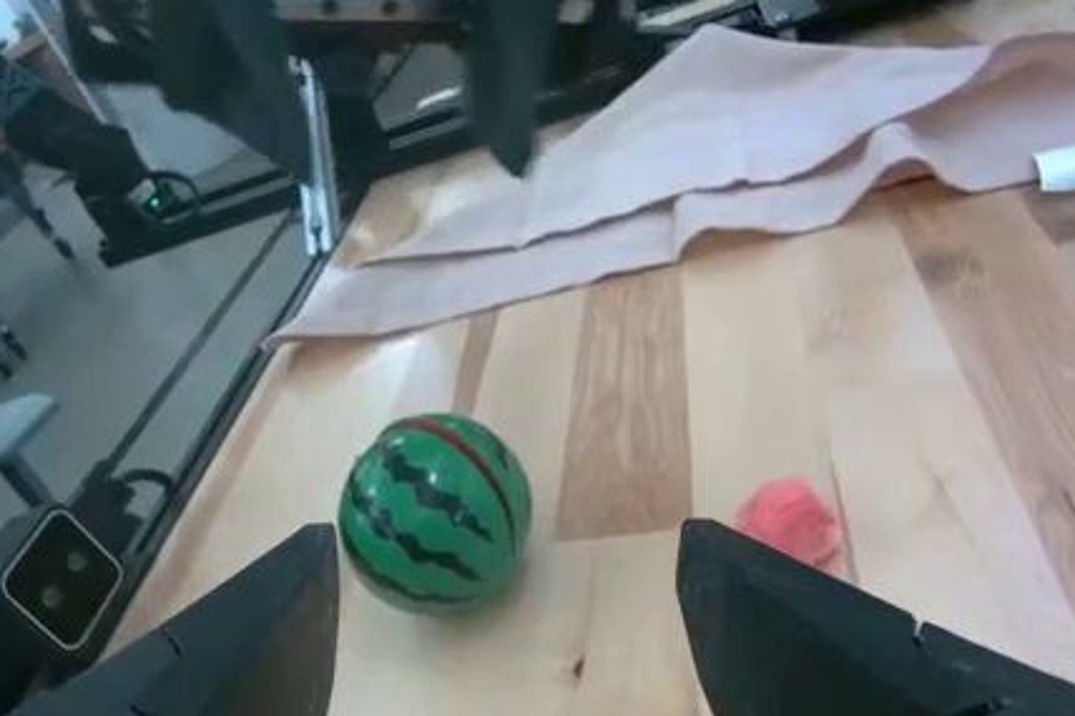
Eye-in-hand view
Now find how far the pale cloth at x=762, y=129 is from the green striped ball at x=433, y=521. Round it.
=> ~0.32 meters
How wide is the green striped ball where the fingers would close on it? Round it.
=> 0.06 meters or so.
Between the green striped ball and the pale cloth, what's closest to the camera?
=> It looks like the green striped ball is nearer.
